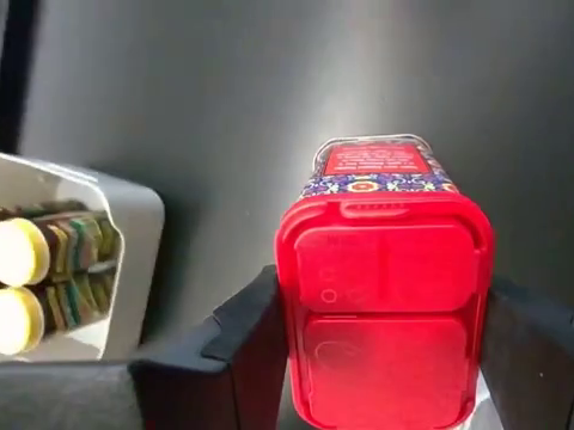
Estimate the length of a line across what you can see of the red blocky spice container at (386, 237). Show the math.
Physical size ≈ 4.7 cm
Edges: (280, 282), (489, 282)
Size in pixels = 489 - 280 = 209 px
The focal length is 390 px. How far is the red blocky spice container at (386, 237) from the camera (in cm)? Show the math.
Depth = focal length · physical size / size in pixels = 390 · 4.7 / 209 = 8.8 cm
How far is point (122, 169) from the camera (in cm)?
37.9
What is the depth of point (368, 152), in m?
0.126
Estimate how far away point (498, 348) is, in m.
0.084
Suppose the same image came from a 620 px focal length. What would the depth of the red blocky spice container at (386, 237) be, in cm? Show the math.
Depth = focal length · physical size / size in pixels = 620 · 4.7 / 209 = 13.9 cm
